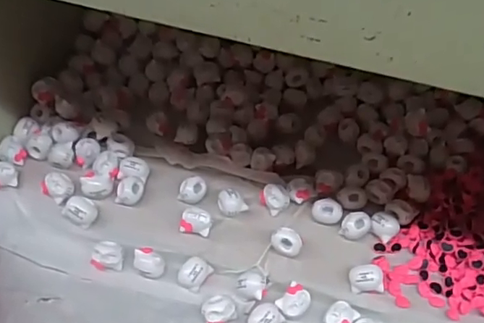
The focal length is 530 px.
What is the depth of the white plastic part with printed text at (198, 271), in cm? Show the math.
Endpoints: (204, 259), (182, 286)
Real size ~ 2.8 cm
Size in pixels = sqrt((204 - 182)**2 + (286 - 259)**2) = 35 px
Distance from the camera = focal length * real size / size in pixels = 530 * 2.8 / 35 = 42.4 cm
